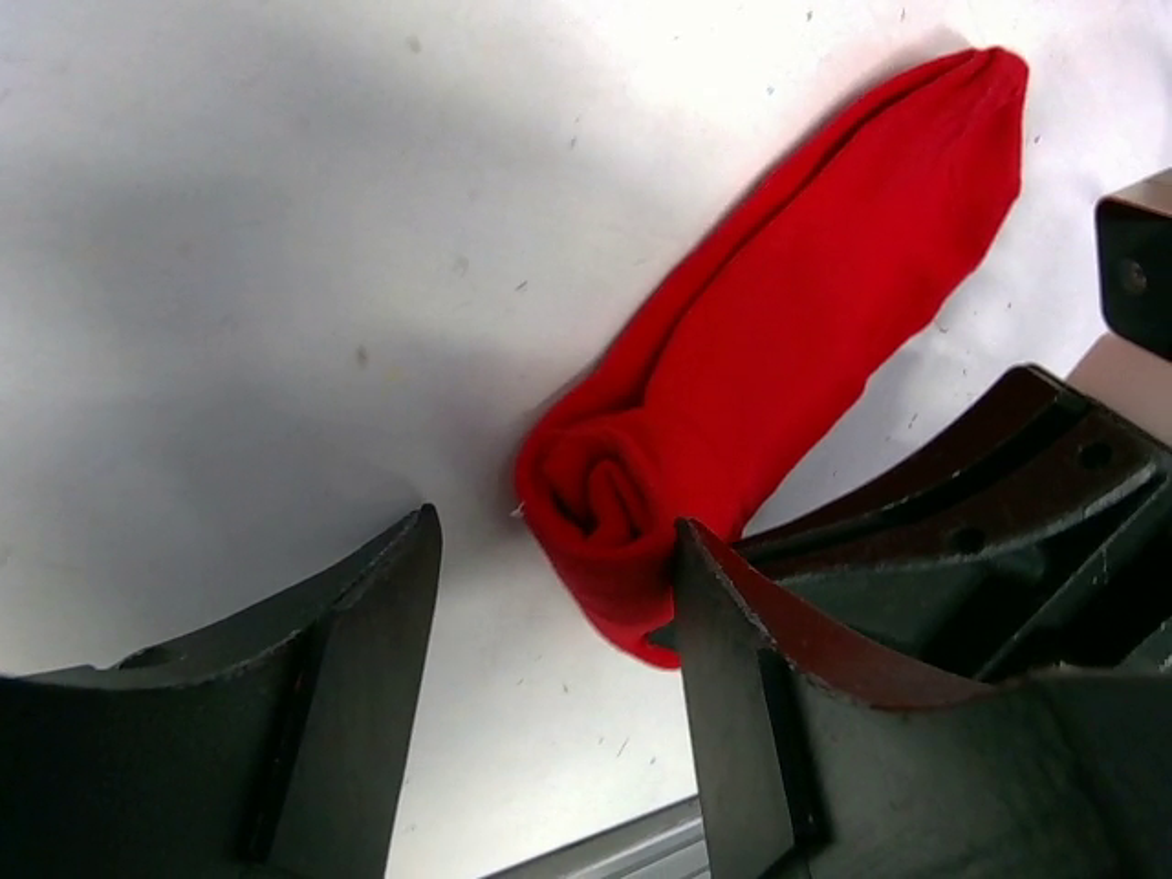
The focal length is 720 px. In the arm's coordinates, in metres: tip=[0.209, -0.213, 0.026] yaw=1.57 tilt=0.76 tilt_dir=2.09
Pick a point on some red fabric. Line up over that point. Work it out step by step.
Red fabric: pixel (762, 337)
Spot straight below the gripper: (526, 506)
Gap right in the picture ≈ 0.071 m
Gap up in the picture ≈ 0.022 m
Picture right, in the arm's axes = (cos(yaw), sin(yaw)) = (cos(1.57), sin(1.57)) = (0.001, 1.000)
Picture up, in the arm's axes = (-sin(yaw), cos(yaw)) = (-1.000, 0.001)
Move = gap right · picture right + gap up · picture up = 0.071 · (0.001, 1.000) + 0.022 · (-1.000, 0.001) = (-0.022, 0.071) m
Goal = tip + move = (0.209, -0.213) + (-0.022, 0.071) = (0.187, -0.142) m
Distance to move = √((-0.022)² + 0.071²) = 0.074 m
Lined up already (within 0.02 m)? 0.074 ≥ 0.02, so no
